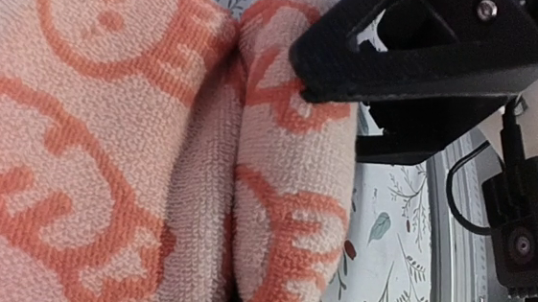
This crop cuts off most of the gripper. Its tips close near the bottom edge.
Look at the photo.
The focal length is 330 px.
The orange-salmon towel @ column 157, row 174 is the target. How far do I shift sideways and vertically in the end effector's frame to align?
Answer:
You'd move 3.2 cm to the left and 4.2 cm up.
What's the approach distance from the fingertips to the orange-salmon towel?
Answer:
Estimated 0.8 cm.
